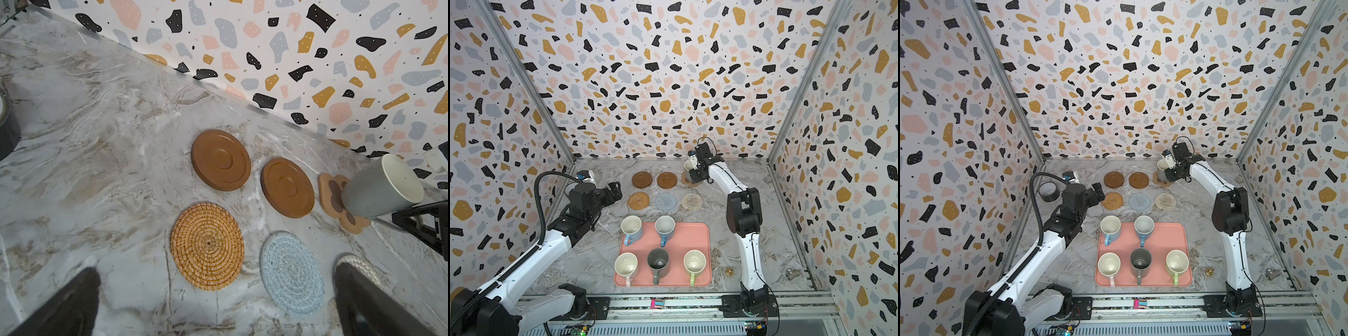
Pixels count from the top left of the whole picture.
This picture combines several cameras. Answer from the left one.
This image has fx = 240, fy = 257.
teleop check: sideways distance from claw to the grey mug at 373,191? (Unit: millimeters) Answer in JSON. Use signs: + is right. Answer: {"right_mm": 263}
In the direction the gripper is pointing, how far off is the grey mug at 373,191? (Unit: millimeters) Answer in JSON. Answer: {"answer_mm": 254}
